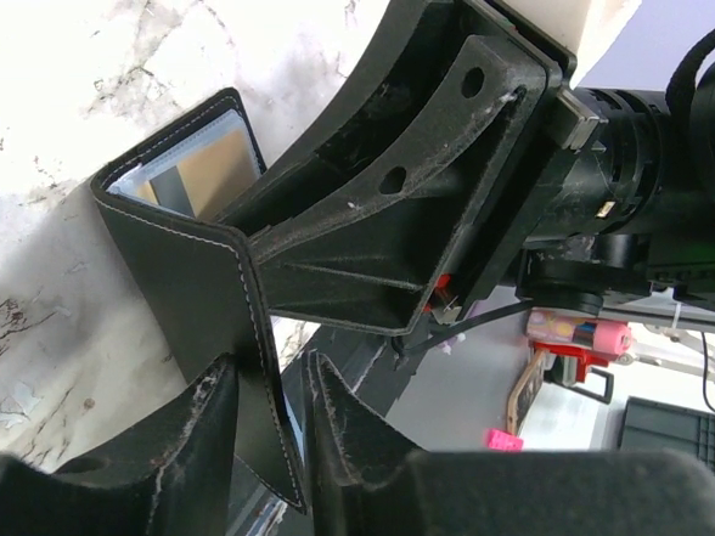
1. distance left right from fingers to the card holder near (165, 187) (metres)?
Left: 0.039 metres
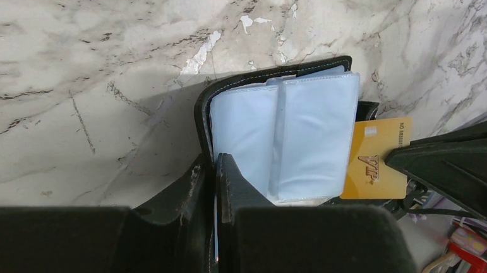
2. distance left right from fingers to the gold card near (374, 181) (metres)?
Right: 0.130 metres
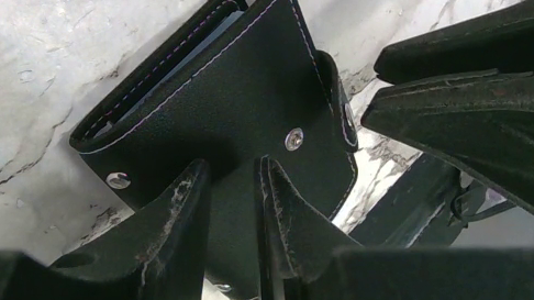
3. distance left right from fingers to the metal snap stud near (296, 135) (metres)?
Right: 0.022 metres
